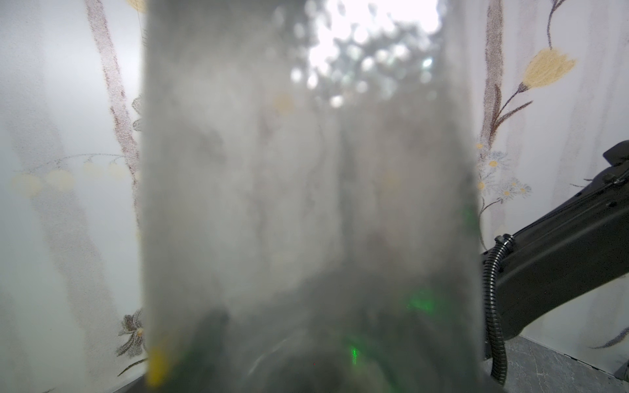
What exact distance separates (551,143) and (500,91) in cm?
16.2

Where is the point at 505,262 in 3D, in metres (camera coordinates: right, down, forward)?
(0.197, 0.068, 0.232)

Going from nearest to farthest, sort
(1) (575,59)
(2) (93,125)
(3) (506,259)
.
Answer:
(3) (506,259) → (2) (93,125) → (1) (575,59)

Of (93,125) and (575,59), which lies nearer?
(93,125)

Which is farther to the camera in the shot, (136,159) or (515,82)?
(515,82)

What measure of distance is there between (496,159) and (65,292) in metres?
0.98

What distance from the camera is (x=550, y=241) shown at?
20.6 cm

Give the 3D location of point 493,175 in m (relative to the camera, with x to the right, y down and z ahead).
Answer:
(0.460, -0.046, 0.583)

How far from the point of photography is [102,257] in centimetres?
43.5

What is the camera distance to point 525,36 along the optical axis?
1.673ft

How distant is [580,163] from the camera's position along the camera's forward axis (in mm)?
485

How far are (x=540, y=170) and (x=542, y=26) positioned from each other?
11.98 inches

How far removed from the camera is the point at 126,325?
18.56 inches

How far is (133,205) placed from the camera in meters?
0.46

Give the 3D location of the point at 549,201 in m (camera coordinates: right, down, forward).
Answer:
(0.550, 0.016, 0.524)

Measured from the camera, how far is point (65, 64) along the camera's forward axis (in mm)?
376

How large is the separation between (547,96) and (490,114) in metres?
0.10

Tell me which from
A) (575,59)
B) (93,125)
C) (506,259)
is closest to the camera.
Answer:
(506,259)

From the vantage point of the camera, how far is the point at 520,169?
1.802ft

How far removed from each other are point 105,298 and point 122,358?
13.7cm

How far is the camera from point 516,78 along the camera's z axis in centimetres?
52.9

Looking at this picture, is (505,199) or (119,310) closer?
(119,310)

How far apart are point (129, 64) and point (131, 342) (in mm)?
548
